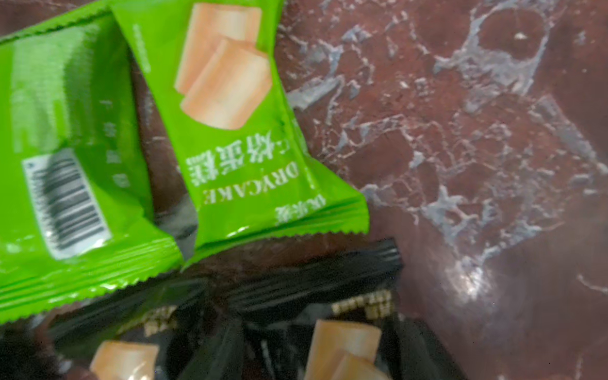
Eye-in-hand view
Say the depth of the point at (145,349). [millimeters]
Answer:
It's 96 mm away.
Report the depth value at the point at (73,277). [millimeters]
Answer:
109 mm.
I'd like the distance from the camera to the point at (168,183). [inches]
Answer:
About 4.7 in.
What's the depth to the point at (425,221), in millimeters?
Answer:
Roughly 113 mm.
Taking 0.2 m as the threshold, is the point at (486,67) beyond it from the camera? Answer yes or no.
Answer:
No
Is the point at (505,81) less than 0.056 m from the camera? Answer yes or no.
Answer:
No
